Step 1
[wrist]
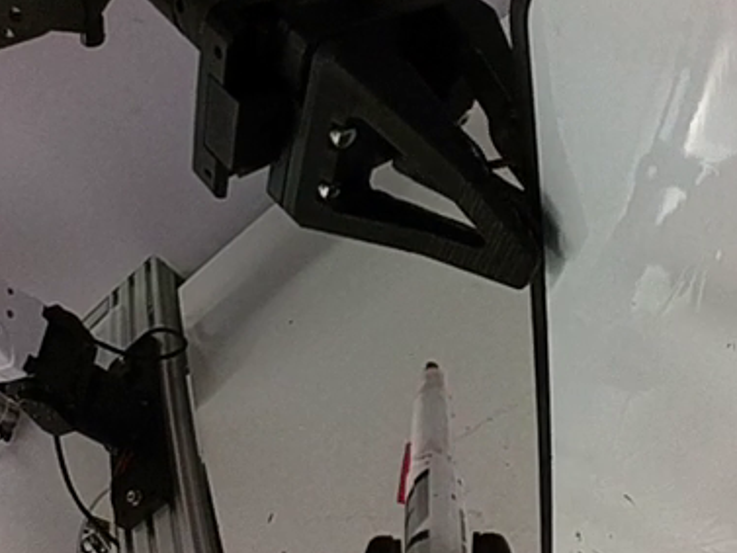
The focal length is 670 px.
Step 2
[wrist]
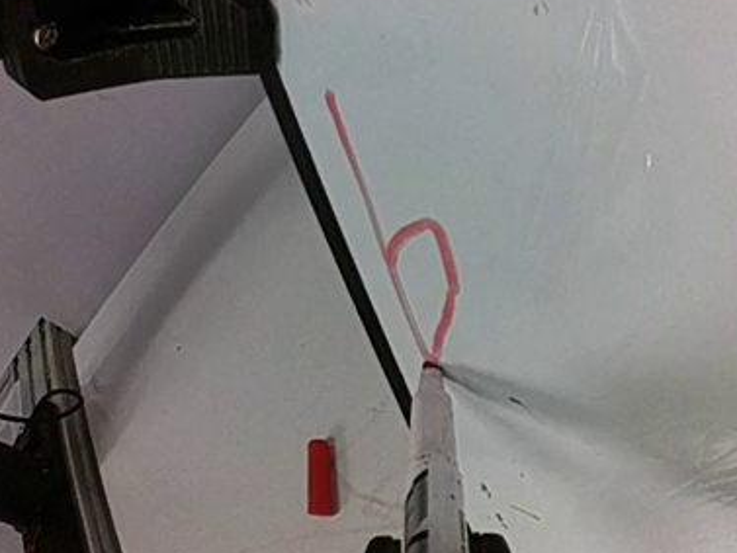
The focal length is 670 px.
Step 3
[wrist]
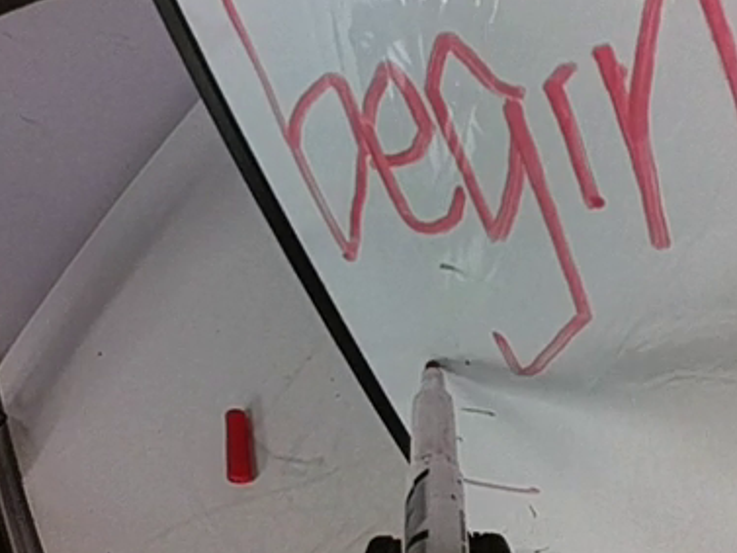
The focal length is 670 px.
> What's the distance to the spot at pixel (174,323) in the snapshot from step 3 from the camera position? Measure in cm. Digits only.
44.9
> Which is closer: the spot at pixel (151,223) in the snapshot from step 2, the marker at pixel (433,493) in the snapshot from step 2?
marker at pixel (433,493) in the snapshot from step 2
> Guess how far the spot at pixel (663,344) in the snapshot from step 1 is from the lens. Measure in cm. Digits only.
15.2
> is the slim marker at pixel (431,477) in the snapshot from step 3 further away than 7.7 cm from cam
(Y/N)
Y.
